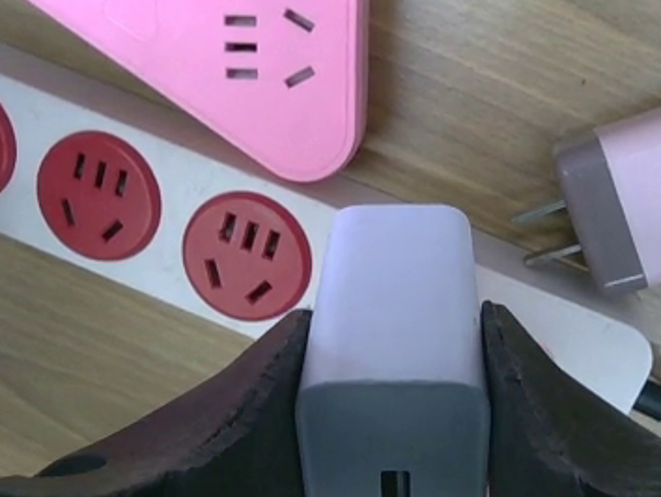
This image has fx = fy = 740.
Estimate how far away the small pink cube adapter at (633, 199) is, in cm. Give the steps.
True size ≈ 4.2 cm
Opposite edges: (610, 125), (659, 282)
Apparent size = √((659 − 610)² + (282 − 125)²) = 164 px
Distance from the camera = focal length × true size ÷ apparent size = 740 × 4.2 ÷ 164 = 19.0 cm
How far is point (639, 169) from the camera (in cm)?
18.0
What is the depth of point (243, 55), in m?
0.180
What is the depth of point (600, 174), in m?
0.182
